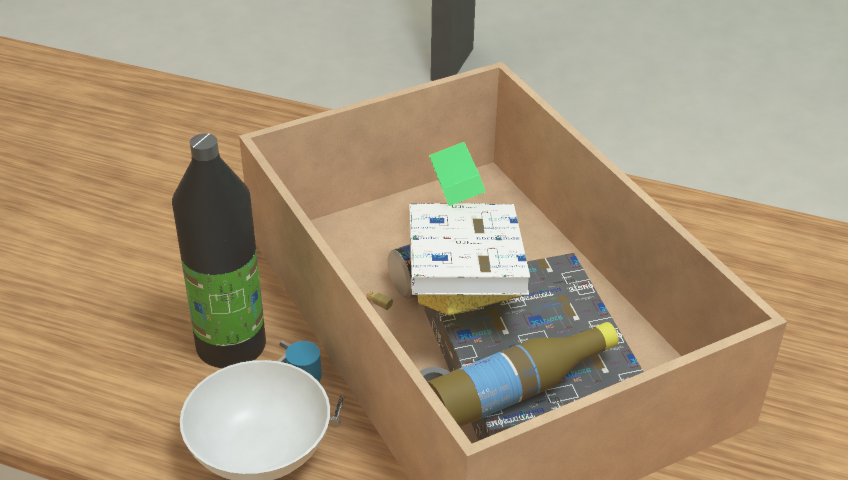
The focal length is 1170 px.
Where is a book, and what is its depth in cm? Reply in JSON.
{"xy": [466, 250], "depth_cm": 139.4}
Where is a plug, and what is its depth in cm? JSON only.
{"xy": [380, 299], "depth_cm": 151.8}
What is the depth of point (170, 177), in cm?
173.8
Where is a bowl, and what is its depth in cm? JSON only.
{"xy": [255, 420], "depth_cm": 137.3}
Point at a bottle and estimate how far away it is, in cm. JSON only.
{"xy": [219, 258], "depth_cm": 132.8}
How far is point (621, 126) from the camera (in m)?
3.476
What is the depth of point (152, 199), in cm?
169.7
